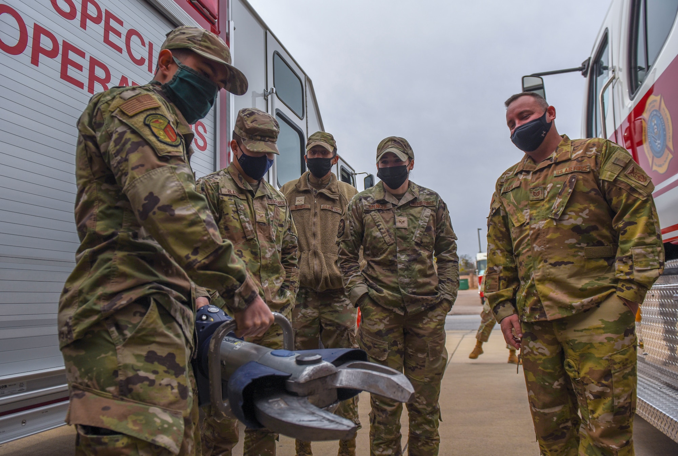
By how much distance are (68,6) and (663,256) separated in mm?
2878

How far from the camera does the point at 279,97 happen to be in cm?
402

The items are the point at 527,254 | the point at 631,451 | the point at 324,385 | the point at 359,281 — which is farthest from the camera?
the point at 359,281

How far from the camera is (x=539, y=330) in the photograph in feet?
6.87

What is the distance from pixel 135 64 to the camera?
95.9 inches

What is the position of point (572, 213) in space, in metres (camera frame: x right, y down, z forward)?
(1.09, -0.07, 2.04)

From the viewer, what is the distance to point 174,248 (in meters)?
1.09

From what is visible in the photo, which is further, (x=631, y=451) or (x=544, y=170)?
(x=544, y=170)

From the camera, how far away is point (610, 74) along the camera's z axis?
3148 millimetres

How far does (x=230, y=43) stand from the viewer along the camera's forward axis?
3080 millimetres

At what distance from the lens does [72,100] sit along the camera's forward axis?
81.1 inches

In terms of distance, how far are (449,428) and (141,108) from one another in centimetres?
300

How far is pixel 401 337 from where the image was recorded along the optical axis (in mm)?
2574

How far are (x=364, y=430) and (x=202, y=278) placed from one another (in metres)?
2.72

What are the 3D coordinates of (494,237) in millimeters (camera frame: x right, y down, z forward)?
(864, 54, 2432)

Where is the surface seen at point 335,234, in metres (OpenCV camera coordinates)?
(-0.03, 0.05, 3.27)

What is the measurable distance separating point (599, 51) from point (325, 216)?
265cm

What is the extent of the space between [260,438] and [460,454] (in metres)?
1.28

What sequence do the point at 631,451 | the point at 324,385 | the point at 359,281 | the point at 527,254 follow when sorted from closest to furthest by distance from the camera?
the point at 324,385
the point at 631,451
the point at 527,254
the point at 359,281

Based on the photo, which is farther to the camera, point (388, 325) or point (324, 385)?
point (388, 325)

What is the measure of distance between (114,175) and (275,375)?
69cm

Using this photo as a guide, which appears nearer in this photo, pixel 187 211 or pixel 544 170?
pixel 187 211

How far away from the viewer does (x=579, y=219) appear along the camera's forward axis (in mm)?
2029
